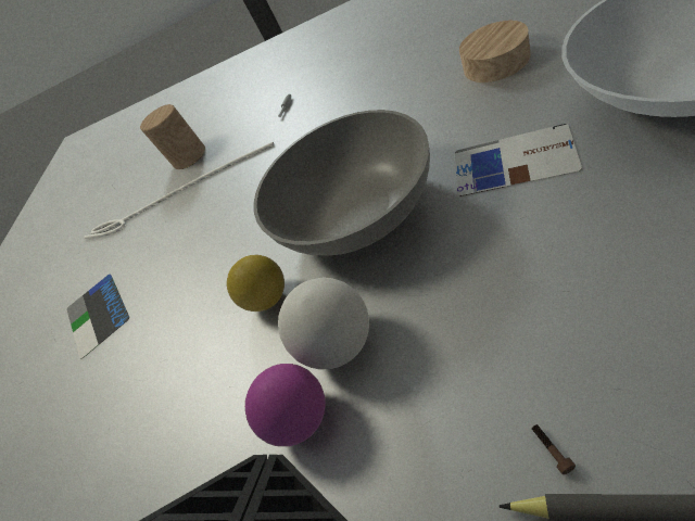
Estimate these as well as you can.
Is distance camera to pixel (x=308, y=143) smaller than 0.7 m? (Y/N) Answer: Y
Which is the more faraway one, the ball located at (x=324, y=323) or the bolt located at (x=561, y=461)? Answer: The ball
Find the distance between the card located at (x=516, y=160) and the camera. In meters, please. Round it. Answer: 0.35 m
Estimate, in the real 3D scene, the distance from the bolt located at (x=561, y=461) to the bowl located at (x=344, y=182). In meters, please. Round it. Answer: 0.27 m
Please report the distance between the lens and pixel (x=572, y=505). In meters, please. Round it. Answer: 0.20 m
